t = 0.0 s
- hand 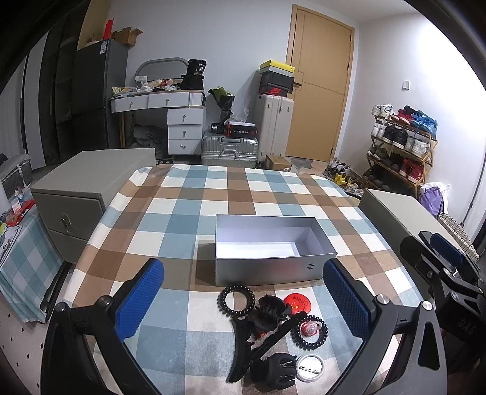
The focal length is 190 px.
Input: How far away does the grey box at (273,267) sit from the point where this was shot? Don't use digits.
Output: twenty-five centimetres
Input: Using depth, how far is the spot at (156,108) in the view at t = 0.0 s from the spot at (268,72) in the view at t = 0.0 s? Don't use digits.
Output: one hundred ten centimetres
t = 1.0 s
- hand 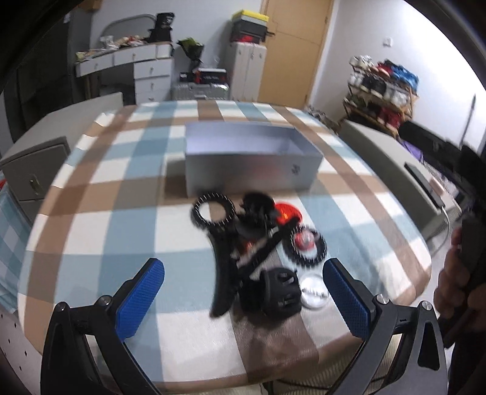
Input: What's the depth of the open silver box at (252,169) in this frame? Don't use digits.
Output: twenty-two centimetres
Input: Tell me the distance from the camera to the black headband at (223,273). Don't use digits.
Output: sixteen centimetres
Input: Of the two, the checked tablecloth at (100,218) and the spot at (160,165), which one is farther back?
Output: the spot at (160,165)
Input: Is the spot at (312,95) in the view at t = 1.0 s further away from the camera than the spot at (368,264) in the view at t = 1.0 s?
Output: yes
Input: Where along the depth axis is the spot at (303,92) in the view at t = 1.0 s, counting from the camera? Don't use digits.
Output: two hundred nine centimetres
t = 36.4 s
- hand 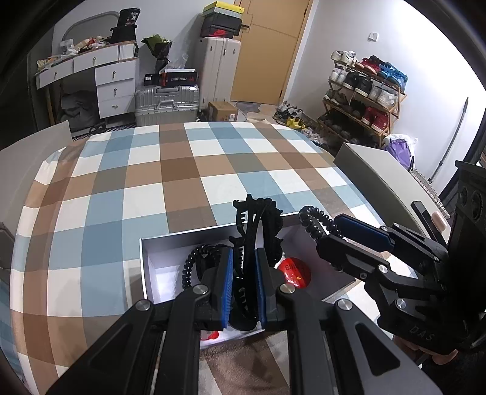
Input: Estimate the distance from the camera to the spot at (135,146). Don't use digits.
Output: thirty-three centimetres
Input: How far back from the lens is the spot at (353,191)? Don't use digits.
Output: thirty-seven centimetres
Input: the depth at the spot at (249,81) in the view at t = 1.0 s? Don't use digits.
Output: one hundred forty-three centimetres
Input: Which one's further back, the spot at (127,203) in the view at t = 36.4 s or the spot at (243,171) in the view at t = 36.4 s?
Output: the spot at (243,171) in the view at t = 36.4 s
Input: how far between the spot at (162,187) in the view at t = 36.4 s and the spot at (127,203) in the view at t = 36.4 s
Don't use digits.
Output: six centimetres
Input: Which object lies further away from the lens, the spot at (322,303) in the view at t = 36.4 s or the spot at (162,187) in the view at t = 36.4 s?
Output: the spot at (162,187) in the view at t = 36.4 s
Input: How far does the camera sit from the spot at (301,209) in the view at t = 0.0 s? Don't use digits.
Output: forty-seven centimetres
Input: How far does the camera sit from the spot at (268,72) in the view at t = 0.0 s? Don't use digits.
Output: one hundred forty-three centimetres
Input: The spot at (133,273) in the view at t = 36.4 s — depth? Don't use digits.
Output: seventeen centimetres
